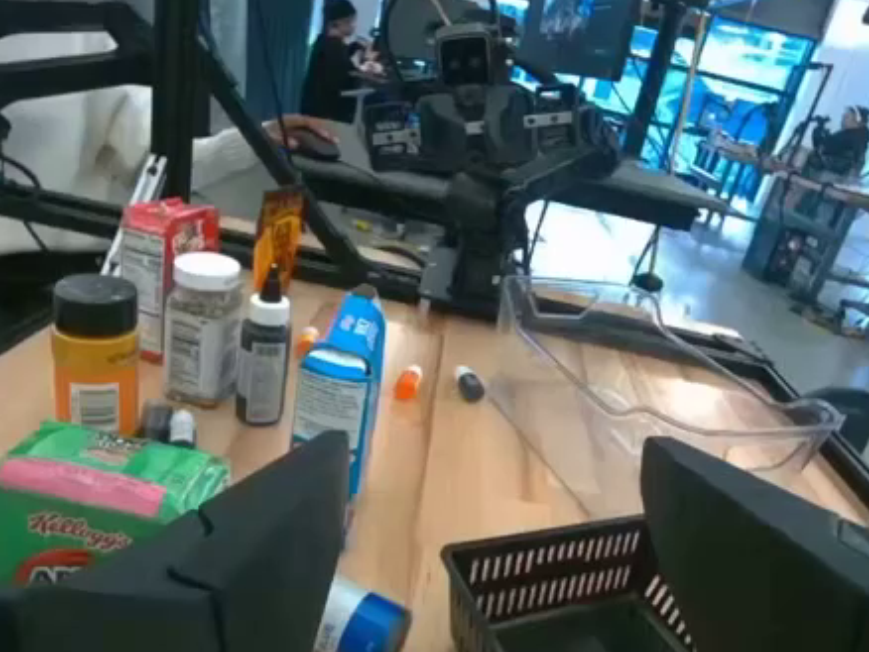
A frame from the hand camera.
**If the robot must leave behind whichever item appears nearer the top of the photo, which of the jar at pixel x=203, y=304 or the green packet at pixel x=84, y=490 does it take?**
The green packet.

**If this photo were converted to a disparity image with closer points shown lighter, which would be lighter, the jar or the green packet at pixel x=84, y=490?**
The green packet.

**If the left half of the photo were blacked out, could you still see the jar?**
No.

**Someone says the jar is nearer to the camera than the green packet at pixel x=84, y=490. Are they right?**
No.

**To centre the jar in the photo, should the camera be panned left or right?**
Left.

